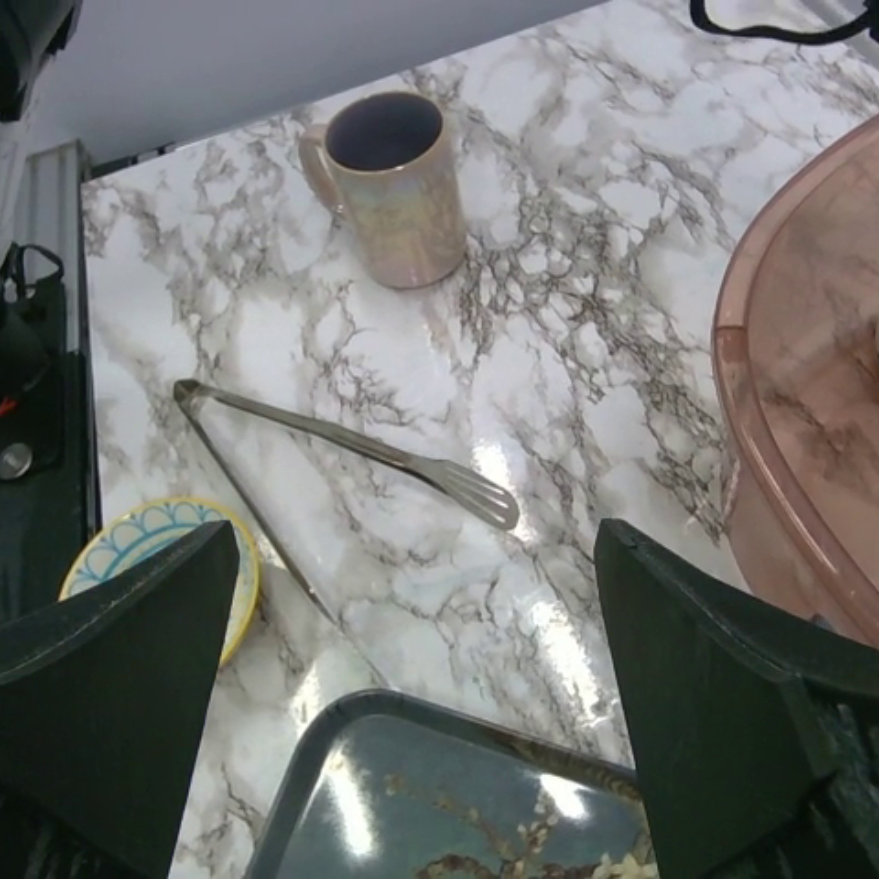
> If the yellow-rimmed bowl seen at <151, 526> were slid sideways to the nearer side edge of the photo, which edge would it reach, left or right? Answer in JSON.
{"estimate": "left"}
> If the yellow-rimmed bowl seen at <151, 526> were pushed sideways toward the image's nearest edge, would it go left or right? Answer in JSON.
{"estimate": "left"}
